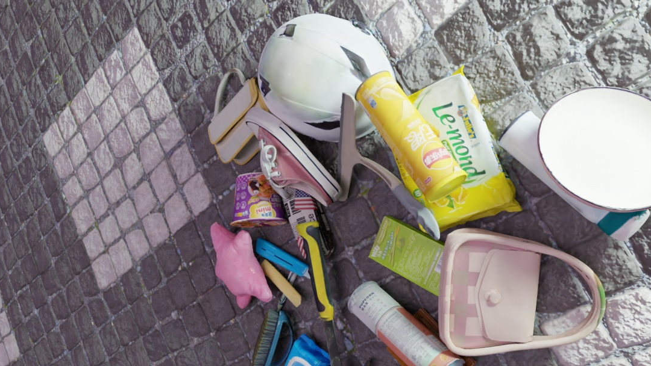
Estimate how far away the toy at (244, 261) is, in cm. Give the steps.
Edges: (215, 222), (246, 306)
True size across the view ≈ 18.8 cm
Apparent size = √((246 - 215)² + (306 - 222)²) = 90 px
Focal length ≈ 550 px
Distance = focal length × true size / apparent size = 550 × 18.8 / 90 = 114.9 cm
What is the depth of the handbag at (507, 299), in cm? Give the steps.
Edges: (439, 292), (605, 292)
True size across the view ≈ 25.2 cm
Apparent size = 605 - 439 = 166 px
Distance = focal length × true size / apparent size = 550 × 25.2 / 166 = 83.5 cm
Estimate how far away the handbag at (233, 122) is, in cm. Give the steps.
Edges: (240, 71), (222, 162)
True size across the view ≈ 19.3 cm
Apparent size = √((240 - 222)² + (162 - 71)²) = 93 px
Distance = focal length × true size / apparent size = 550 × 19.3 / 93 = 114.1 cm
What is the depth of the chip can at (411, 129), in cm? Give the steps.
Edges: (367, 78), (449, 193)
True size across the view ≈ 22.0 cm
Apparent size = √((449 - 367)² + (193 - 78)²) = 141 px
Distance = focal length × true size / apparent size = 550 × 22.0 / 141 = 85.8 cm
